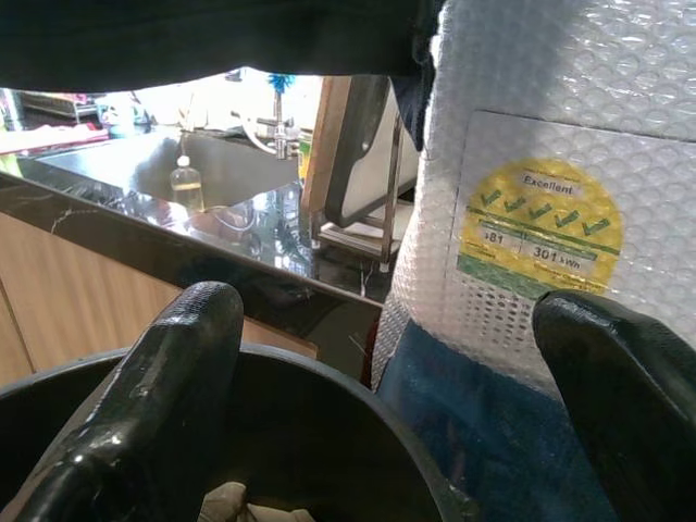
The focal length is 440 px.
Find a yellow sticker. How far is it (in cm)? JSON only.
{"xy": [542, 233], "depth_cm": 23.6}
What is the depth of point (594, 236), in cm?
22.0
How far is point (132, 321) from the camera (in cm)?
83.0
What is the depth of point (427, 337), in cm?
34.9
